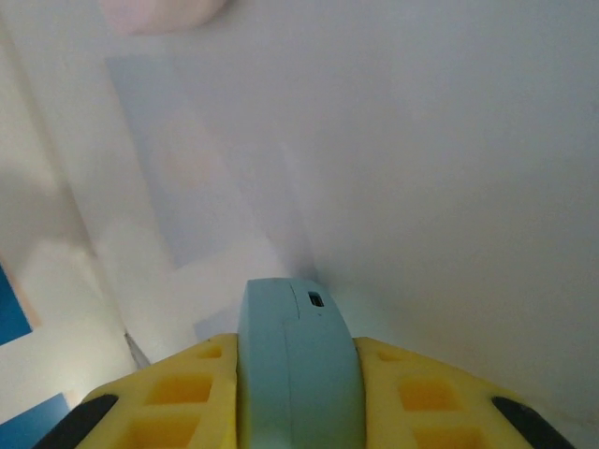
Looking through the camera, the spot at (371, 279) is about 10 centimetres away.
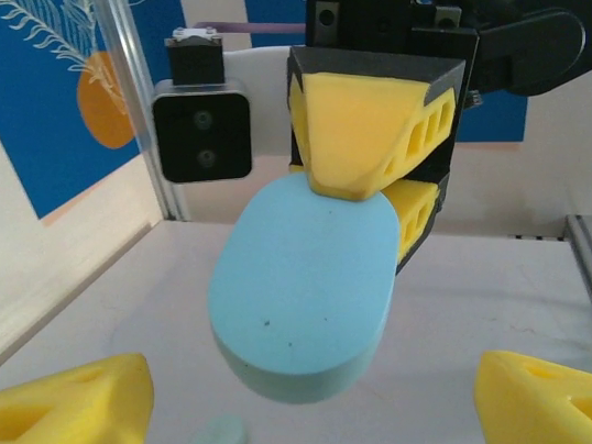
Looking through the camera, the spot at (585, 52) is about 22 centimetres away.
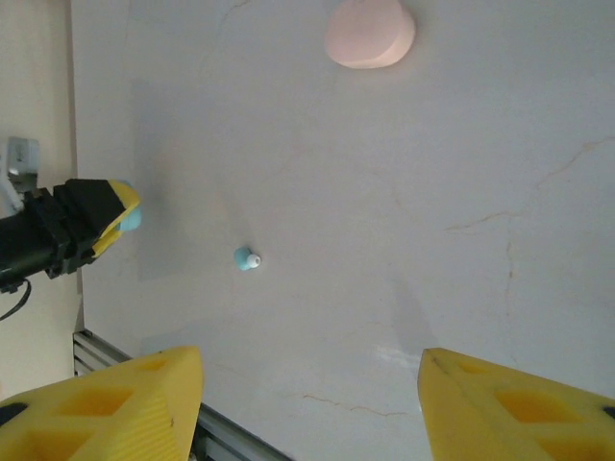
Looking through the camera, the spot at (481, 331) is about 22 centimetres away.
